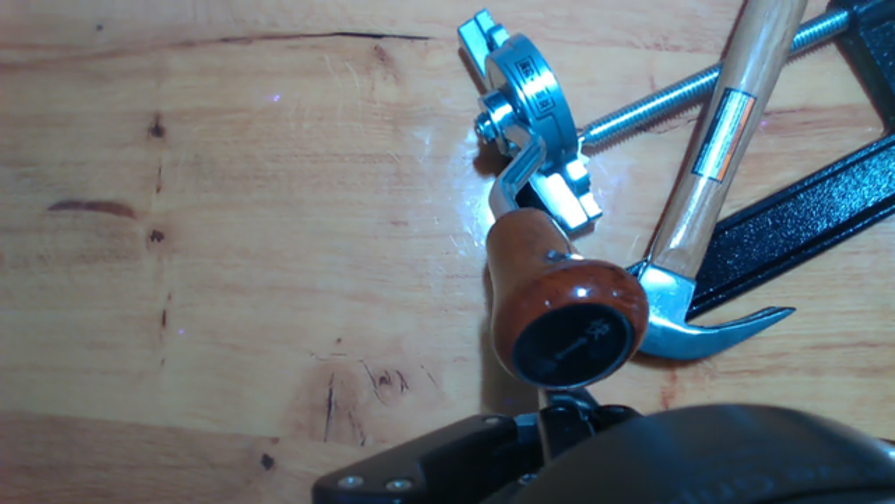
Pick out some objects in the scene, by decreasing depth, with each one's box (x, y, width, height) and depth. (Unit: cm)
black metal clamp: [688, 0, 207, 318]; 39.5 cm
claw hammer: [639, 0, 168, 360]; 37.4 cm

